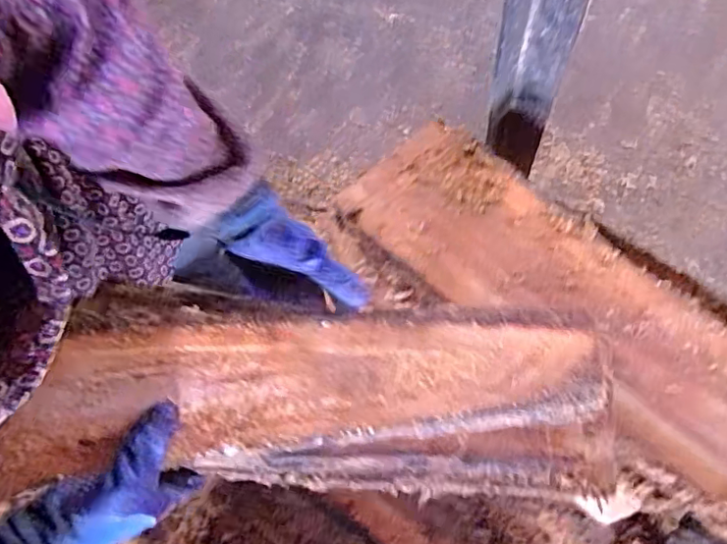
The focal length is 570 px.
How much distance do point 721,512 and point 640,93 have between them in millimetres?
968

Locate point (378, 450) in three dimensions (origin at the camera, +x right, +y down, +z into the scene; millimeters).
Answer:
(14, 148, 473)

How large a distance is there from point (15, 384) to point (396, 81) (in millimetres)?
1147

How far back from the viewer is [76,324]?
48.7cm

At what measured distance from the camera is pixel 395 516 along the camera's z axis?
0.723m

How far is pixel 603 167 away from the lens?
3.876 feet

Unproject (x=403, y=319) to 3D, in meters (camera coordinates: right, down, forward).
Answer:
(0.035, 0.040, 0.478)

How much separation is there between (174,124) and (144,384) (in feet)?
0.667

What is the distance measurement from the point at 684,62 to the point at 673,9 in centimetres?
13.1

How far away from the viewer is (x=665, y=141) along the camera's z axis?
1.176 meters

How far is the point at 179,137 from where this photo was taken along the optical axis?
0.434m

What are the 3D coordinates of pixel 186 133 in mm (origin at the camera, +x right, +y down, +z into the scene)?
(-132, -105, 435)

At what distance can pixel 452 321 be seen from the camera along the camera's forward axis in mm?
480

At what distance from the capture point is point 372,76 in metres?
1.307

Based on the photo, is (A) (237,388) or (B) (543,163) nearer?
(A) (237,388)

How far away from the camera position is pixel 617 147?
1.186 metres

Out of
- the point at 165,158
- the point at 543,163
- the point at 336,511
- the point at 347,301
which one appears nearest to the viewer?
the point at 165,158

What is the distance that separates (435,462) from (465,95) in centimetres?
95.9

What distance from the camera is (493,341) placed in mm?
475

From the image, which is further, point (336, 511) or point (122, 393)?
point (336, 511)

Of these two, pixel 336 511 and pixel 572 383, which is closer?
pixel 572 383

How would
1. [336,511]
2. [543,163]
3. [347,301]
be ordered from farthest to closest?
[543,163] → [336,511] → [347,301]

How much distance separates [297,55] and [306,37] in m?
0.051
